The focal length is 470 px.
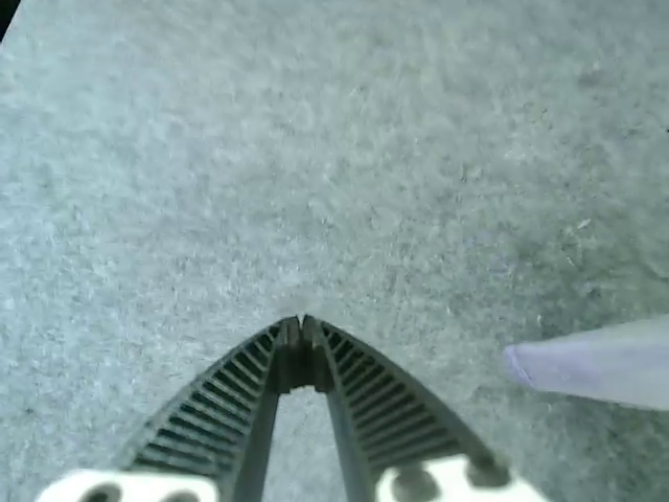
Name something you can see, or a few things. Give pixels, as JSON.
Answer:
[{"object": "pouch", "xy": [596, 361]}]

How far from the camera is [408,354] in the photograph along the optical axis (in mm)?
268

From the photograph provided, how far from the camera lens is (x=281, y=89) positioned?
0.291 m

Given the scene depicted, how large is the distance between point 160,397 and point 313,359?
0.178 metres

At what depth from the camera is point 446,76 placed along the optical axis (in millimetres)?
287

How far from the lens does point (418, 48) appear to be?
0.290 m

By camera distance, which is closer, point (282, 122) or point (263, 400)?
point (263, 400)

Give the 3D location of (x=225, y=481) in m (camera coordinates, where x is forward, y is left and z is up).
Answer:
(0.076, 0.016, -0.037)

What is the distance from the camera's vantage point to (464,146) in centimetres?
28.3

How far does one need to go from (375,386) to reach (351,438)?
0.016 metres

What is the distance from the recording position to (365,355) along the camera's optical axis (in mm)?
113

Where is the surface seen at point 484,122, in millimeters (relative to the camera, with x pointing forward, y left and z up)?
(284, -94, 74)

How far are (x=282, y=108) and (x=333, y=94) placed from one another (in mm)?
32

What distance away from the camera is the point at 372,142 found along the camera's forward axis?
0.286m

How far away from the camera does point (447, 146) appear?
284 mm

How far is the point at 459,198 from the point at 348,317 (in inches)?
3.76
